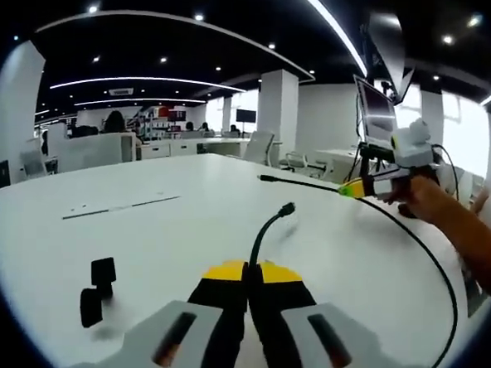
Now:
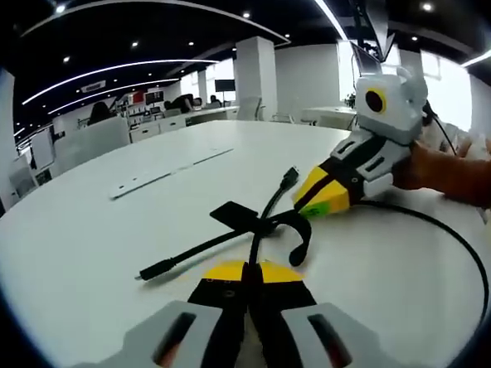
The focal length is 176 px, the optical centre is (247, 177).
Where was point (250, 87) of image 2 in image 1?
[270, 121]
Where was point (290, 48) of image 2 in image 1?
[314, 85]
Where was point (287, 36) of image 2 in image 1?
[312, 73]
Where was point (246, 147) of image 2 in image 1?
[193, 197]
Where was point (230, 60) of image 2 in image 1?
[256, 90]
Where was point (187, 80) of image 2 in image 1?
[213, 105]
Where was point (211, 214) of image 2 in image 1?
[93, 261]
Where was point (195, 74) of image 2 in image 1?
[221, 99]
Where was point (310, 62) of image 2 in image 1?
[333, 102]
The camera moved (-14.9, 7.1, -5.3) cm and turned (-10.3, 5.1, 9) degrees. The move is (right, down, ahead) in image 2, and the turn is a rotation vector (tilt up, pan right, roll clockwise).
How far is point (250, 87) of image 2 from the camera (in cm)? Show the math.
Match in image 1: (270, 121)
Lens distortion: too large to triangulate
Depth by eye ≈ 403.3 cm
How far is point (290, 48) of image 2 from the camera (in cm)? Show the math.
Match in image 1: (314, 85)
Lens distortion: too large to triangulate
Depth by eye ≈ 402.9 cm
